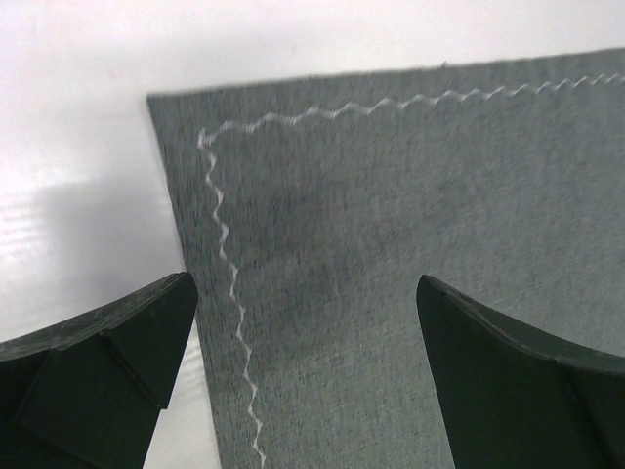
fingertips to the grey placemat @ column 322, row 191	63 mm
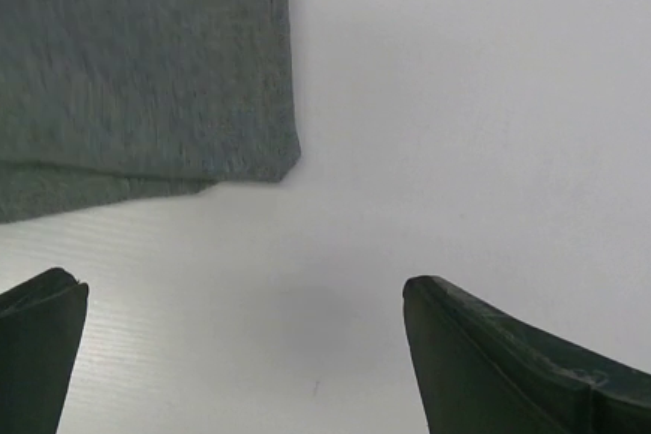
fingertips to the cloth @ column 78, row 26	247 mm
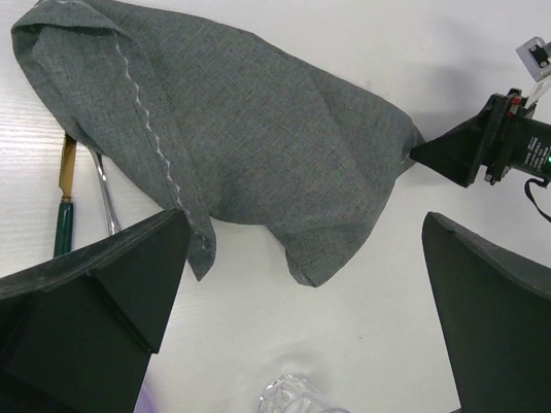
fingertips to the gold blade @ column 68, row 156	277 mm
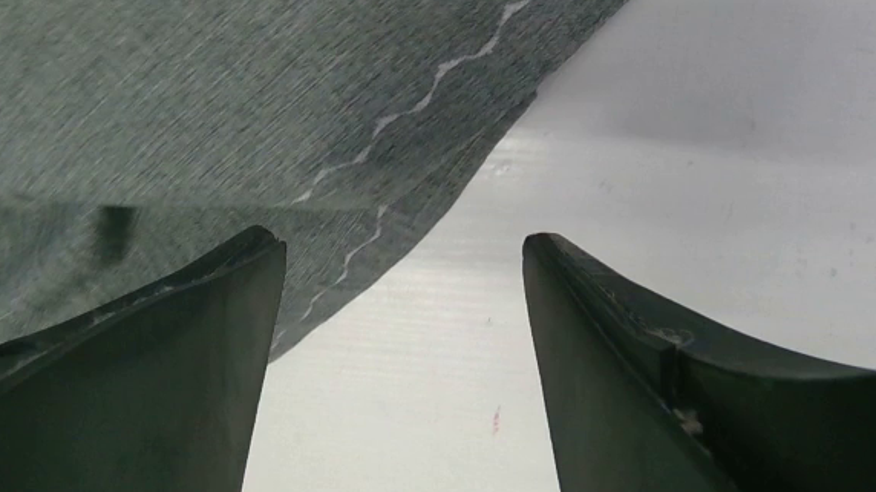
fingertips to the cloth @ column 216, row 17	78 mm
